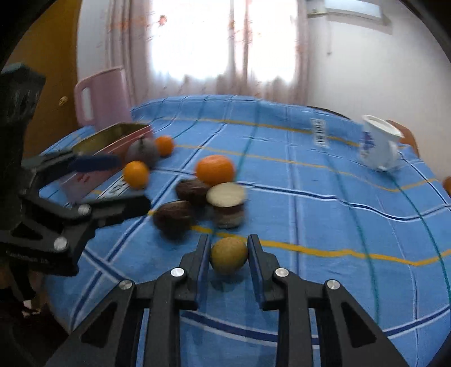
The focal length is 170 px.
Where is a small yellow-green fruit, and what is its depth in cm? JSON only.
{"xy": [229, 255], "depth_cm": 10.5}
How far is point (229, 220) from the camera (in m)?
0.153
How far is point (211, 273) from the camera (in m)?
0.123
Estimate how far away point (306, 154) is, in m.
0.281
